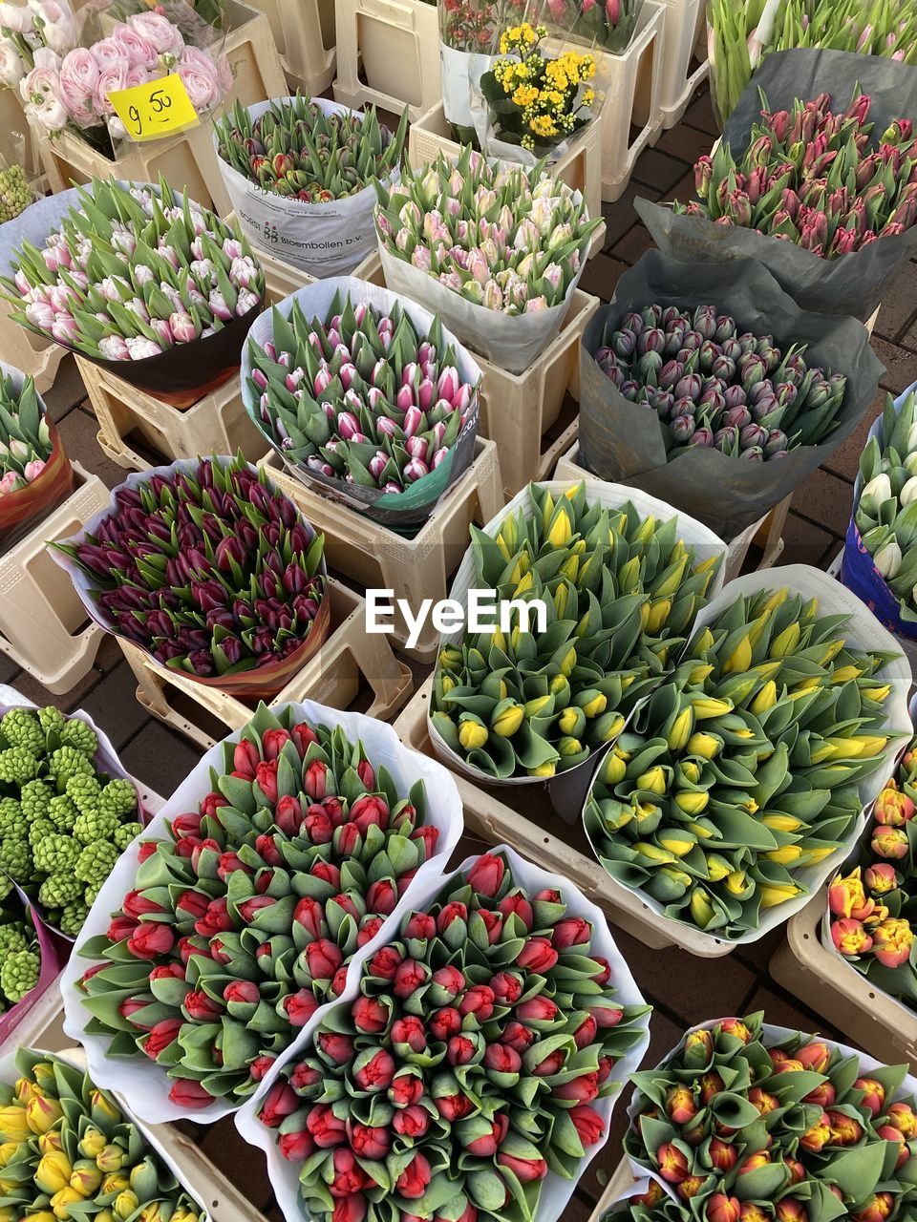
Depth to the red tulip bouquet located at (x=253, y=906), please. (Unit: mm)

1051mm

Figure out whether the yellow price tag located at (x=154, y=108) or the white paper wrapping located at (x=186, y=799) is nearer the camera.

the white paper wrapping

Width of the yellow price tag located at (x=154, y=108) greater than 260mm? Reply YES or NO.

NO

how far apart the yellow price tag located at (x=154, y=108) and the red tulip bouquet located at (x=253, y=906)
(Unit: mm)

1170mm

